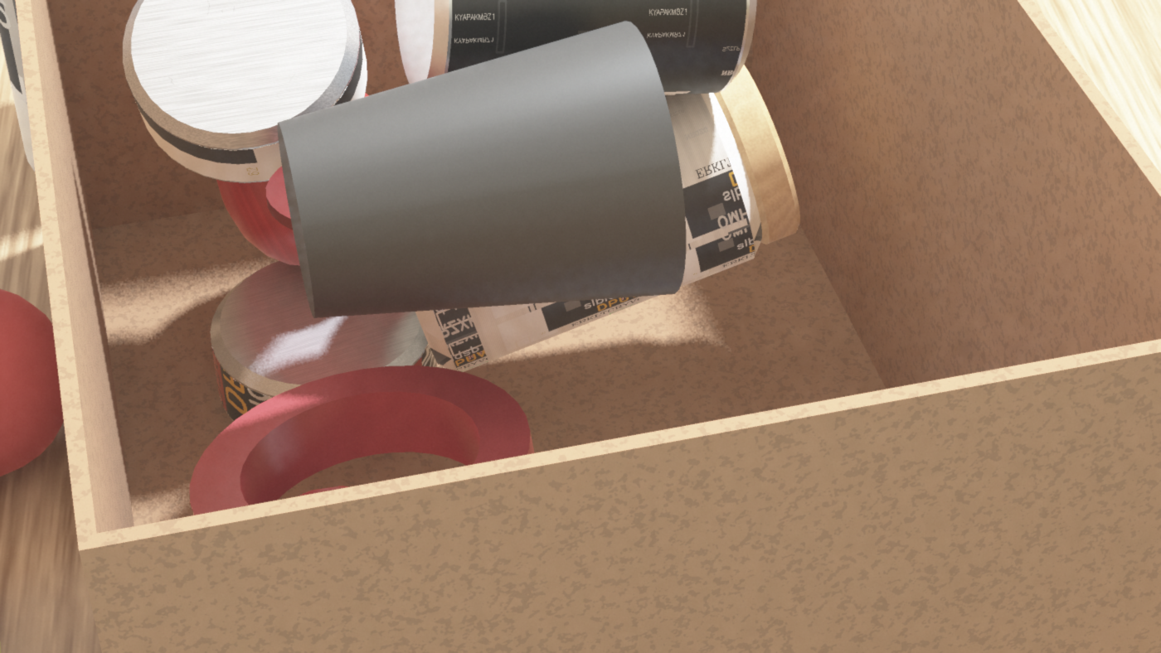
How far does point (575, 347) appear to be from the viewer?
2.883 feet

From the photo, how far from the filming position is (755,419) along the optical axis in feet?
1.76

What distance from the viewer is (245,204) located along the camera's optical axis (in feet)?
2.70

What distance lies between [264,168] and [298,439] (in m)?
0.12

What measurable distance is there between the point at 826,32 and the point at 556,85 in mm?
234

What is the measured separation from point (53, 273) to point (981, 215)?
0.31 metres

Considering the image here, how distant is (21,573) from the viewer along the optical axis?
79.4cm

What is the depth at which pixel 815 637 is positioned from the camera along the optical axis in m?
0.59

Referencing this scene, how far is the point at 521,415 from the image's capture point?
27.48 inches

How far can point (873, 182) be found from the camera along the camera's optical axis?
2.733ft

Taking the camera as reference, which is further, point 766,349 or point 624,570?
point 766,349

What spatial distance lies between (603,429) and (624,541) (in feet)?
0.97

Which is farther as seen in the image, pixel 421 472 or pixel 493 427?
pixel 421 472

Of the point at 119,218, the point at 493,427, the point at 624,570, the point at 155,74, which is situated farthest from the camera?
the point at 119,218

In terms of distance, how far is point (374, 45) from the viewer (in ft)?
2.99

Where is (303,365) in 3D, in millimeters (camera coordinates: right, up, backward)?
(-103, -15, -820)

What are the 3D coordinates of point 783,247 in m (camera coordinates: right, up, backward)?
(0.085, 0.033, -0.925)

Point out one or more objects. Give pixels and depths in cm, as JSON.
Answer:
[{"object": "cup", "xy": [493, 185], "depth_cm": 64.4}]
